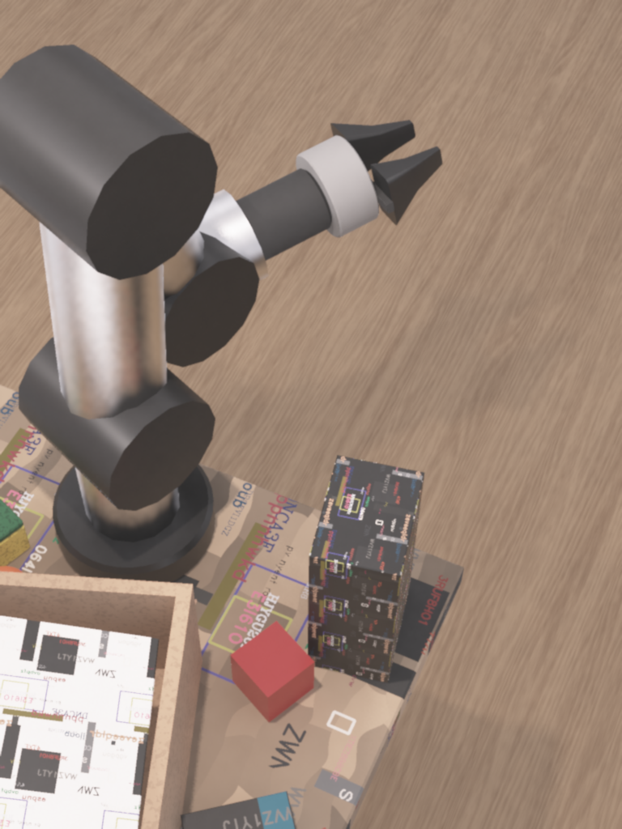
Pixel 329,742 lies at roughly 1.00 m from the camera.
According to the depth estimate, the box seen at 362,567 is 0.90 m from the camera.
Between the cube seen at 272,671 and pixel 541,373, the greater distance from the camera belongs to pixel 541,373.
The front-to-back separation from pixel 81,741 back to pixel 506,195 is 1.35 m.
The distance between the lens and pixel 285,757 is 0.99 m.
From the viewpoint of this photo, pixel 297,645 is 1.00 m away.
